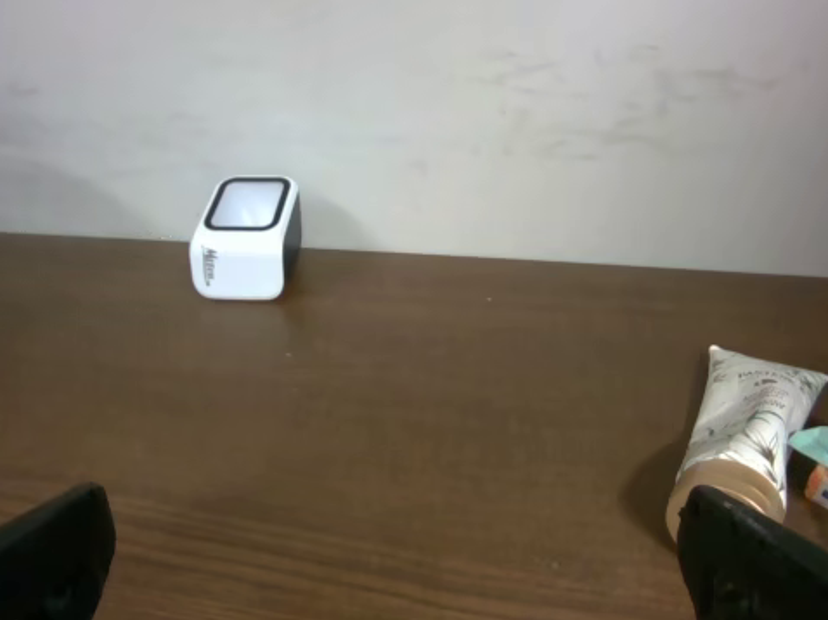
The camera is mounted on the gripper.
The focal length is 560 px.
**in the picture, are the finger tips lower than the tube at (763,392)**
yes

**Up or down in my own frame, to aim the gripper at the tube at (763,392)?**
down

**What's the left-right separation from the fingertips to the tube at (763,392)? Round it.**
right: 23 cm

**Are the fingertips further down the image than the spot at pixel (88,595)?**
no

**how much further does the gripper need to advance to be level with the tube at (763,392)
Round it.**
23 cm

